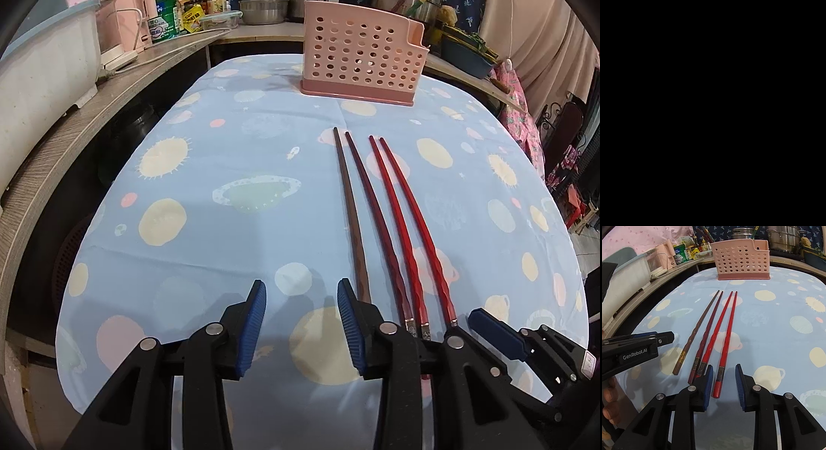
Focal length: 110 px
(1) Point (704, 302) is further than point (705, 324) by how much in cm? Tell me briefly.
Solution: Something like 5.6 centimetres.
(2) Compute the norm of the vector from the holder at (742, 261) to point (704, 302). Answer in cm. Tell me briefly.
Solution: Roughly 18.9 centimetres in a straight line.
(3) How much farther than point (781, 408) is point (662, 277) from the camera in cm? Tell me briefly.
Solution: Just about 39.4 centimetres.
